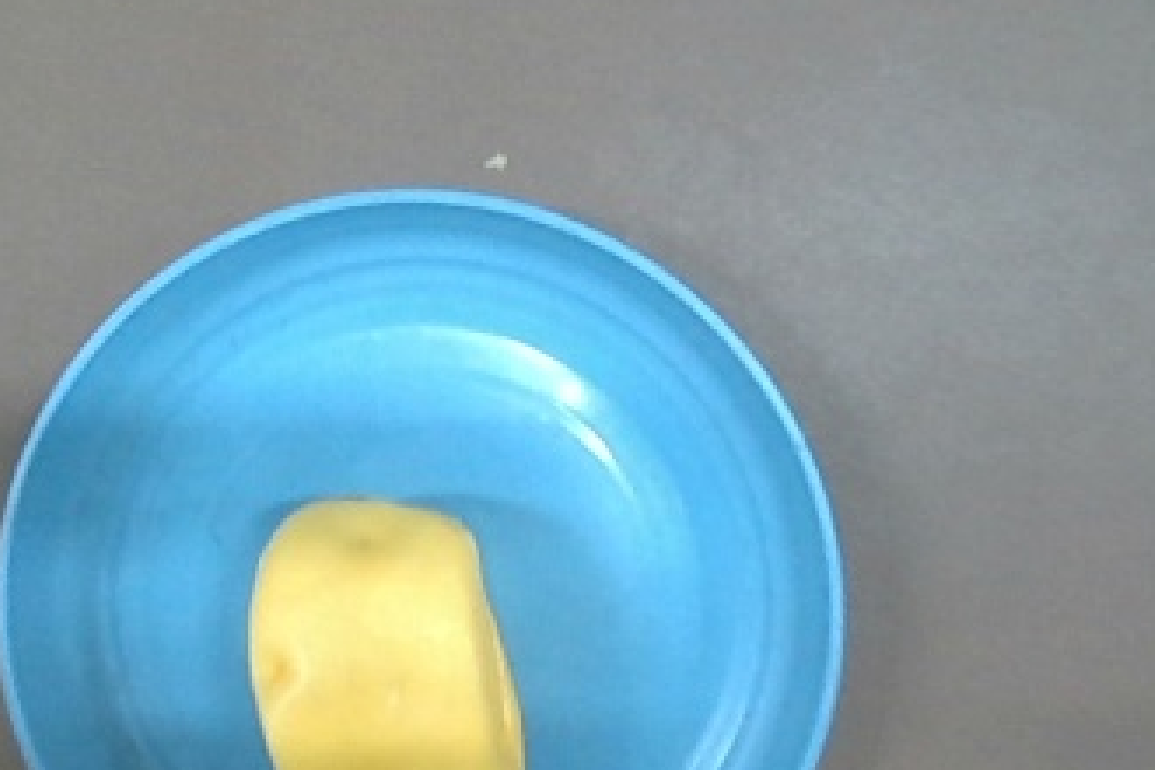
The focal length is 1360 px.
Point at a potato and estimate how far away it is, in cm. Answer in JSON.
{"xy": [386, 701], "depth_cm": 28.8}
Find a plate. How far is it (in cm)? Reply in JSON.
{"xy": [740, 481], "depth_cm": 31.5}
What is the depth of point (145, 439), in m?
0.323
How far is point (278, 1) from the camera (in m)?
0.320
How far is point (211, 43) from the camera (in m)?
0.322
